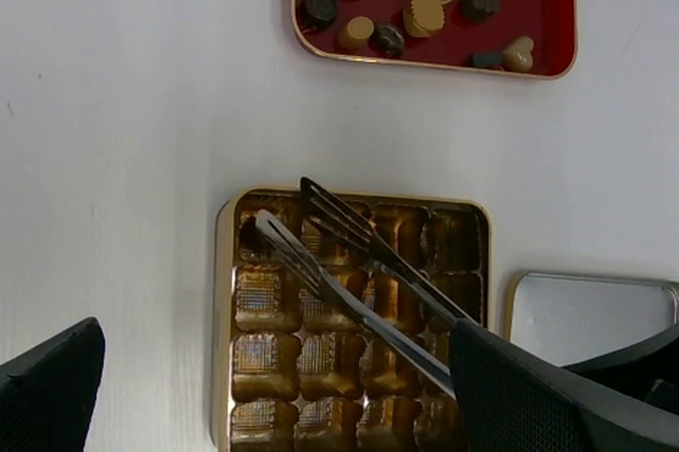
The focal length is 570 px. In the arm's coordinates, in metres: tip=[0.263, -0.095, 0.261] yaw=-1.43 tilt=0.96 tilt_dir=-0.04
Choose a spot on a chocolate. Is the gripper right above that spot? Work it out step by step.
Chocolate: pixel (320, 5)
Going straight down, the gripper lands at: (188, 315)
Error right in the picture: about 0.087 m
Error up in the picture: about 0.220 m
Picture right, in the arm's axes = (cos(yaw), sin(yaw)) = (cos(-1.43), sin(-1.43)) = (0.140, -0.990)
Picture up, in the arm's axes = (-sin(yaw), cos(yaw)) = (0.990, 0.140)
Move = error right * picture right + error up * picture up = 0.087 * (0.140, -0.990) + 0.220 * (0.990, 0.140) = (0.230, -0.055) m
New position = tip + move = (0.263, -0.095) + (0.230, -0.055) = (0.493, -0.150) m
Length of the move = sqrt(0.230^2 + (-0.055)^2) = 0.236 m
Lined up (within 0.02 m)? 0.236 >= 0.02, so no
